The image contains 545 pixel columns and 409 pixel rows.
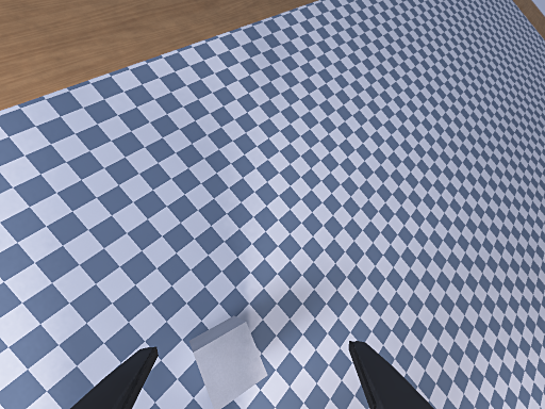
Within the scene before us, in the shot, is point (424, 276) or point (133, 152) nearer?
point (133, 152)

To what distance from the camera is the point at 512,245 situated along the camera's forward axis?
30.3 centimetres

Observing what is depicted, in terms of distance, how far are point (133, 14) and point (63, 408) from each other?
3.889 ft

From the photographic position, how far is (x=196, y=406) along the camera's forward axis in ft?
0.48

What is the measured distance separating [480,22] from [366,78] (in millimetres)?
373

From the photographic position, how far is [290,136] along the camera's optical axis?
22.8cm

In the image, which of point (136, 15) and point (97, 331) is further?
point (136, 15)

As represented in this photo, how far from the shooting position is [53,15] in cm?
80.7

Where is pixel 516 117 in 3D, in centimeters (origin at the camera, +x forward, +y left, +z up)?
(40.6, -39.3, 14.0)

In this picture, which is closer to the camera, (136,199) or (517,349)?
(136,199)

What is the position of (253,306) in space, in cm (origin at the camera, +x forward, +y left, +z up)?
(17.4, 1.3, -7.0)

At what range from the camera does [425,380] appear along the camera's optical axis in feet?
0.68

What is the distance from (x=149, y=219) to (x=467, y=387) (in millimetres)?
297

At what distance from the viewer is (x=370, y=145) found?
263 mm

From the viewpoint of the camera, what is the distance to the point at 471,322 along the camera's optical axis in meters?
0.24

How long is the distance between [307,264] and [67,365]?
0.505 feet

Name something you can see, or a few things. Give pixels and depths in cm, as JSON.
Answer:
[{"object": "block", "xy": [228, 360], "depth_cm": 13.2}]

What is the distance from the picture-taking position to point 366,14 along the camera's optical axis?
332 mm
